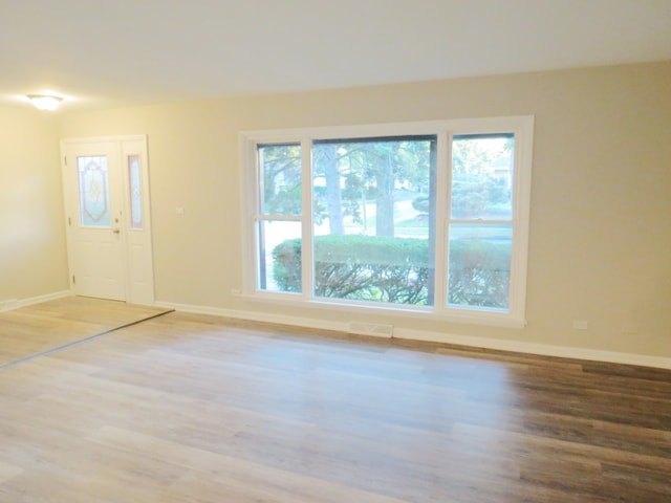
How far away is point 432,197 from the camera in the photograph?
4391 mm

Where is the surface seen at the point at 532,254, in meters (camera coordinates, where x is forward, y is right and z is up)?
(4.00, 1.78, -0.02)

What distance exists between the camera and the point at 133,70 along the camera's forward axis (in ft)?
12.5

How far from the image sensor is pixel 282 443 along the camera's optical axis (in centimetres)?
262

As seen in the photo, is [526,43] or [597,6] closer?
[597,6]

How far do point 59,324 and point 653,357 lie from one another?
5965 millimetres

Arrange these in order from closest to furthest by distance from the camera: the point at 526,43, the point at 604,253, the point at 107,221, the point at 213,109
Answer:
the point at 526,43 < the point at 604,253 < the point at 213,109 < the point at 107,221

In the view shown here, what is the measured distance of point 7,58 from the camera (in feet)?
11.2

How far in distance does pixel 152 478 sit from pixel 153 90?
378cm

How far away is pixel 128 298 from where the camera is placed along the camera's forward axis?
19.6 ft

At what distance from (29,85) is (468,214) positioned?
447 centimetres

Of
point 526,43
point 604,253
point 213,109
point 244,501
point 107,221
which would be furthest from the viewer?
point 107,221

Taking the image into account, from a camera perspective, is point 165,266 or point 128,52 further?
point 165,266

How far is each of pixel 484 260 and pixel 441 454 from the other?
2.22 meters

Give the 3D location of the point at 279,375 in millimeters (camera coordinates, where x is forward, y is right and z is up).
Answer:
(3586, -456, -1010)

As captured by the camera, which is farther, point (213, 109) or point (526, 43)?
point (213, 109)

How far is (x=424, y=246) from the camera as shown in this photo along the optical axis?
14.8 ft

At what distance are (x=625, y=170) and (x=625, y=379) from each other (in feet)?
5.59

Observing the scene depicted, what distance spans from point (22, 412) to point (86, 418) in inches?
19.2

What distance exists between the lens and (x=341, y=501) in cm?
213

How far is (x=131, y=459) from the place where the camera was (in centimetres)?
247

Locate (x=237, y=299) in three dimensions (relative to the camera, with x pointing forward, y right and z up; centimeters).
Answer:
(525, -117, -57)

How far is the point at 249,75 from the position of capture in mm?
3973
